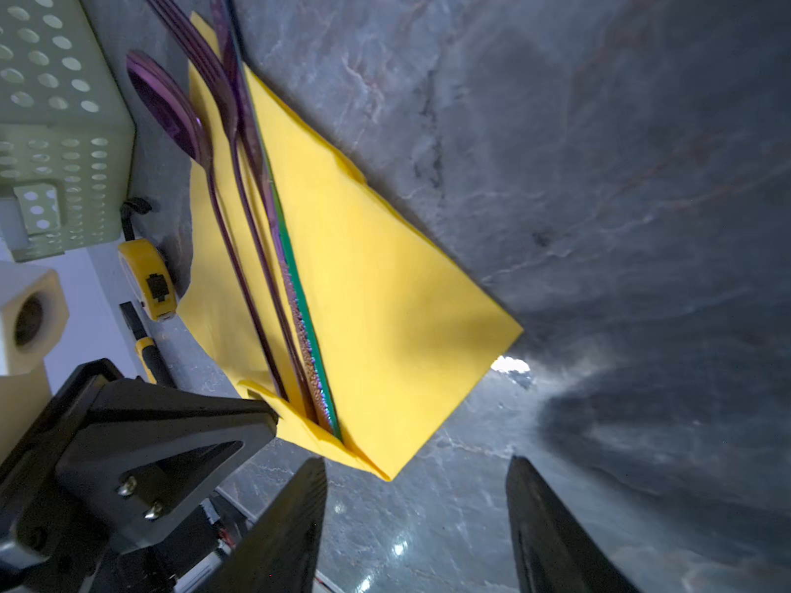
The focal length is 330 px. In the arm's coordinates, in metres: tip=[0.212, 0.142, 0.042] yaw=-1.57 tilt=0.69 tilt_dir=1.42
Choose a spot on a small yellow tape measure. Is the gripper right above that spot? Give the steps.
Small yellow tape measure: at (153, 279)
Where the gripper would land: (468, 411)
Gap right in the image ≈ -0.279 m
Gap up in the image ≈ -0.014 m, ignoring height (the point only appears above the landing spot because of the viewpoint)
Image right, in the arm's axes = (cos(yaw), sin(yaw)) = (cos(-1.57), sin(-1.57)) = (0.001, -1.000)
Image up, in the arm's axes = (-sin(yaw), cos(yaw)) = (1.000, 0.001)
Move = gap right × image right + gap up × image up = -0.279 × (0.001, -1.000) + (-0.014) × (1.000, 0.001) = (-0.014, 0.279) m
Target = tip + move = (0.212, 0.142) + (-0.014, 0.279) = (0.198, 0.421) m
Length of the move = √((-0.014)² + 0.279²) = 0.279 m
Lined up (within 0.02 m)? 0.279 ≥ 0.02, so no
